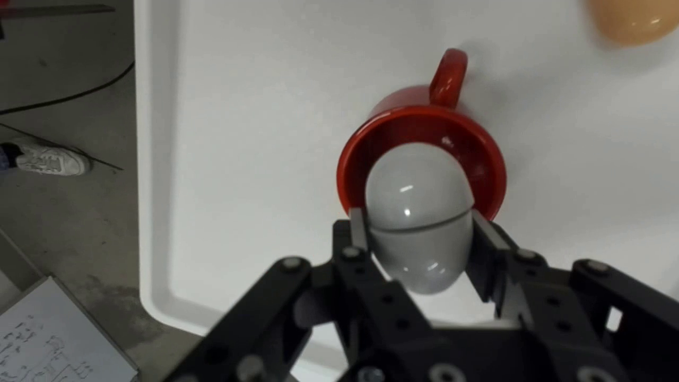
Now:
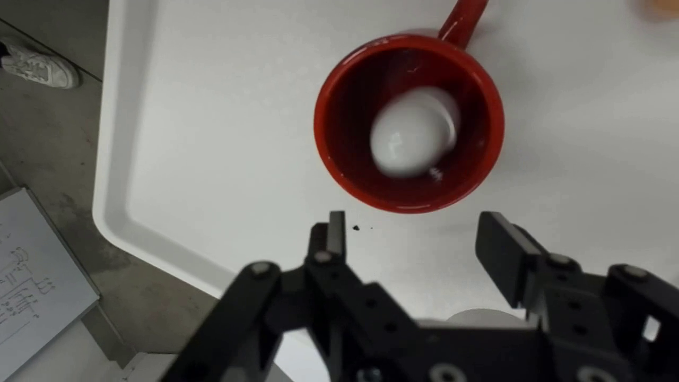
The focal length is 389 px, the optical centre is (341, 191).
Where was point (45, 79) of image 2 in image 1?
[59, 170]
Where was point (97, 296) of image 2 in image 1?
[135, 371]
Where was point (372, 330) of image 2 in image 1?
on the gripper
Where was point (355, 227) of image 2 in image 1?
hidden
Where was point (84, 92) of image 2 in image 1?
[95, 175]
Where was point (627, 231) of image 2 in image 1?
[639, 224]
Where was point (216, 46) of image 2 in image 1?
[233, 130]
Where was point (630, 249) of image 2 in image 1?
[646, 240]
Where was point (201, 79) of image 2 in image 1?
[223, 160]
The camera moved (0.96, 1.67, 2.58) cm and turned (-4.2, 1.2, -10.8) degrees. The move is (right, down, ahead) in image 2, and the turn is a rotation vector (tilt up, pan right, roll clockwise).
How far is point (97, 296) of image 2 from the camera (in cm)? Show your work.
Same point in image 1: (135, 371)
Lens distortion: small
Corrected for the turn = (135, 371) rotated by (4.2, -1.2, 10.8) degrees = (103, 298)
Disparity in x = 103 − 97 = 6 px, too small to triangulate
Estimated depth ≈ 187.0 cm
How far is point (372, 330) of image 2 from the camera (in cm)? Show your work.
Same point in image 1: it moves with the camera, so can't triangulate
Estimated depth ≈ 8.7 cm
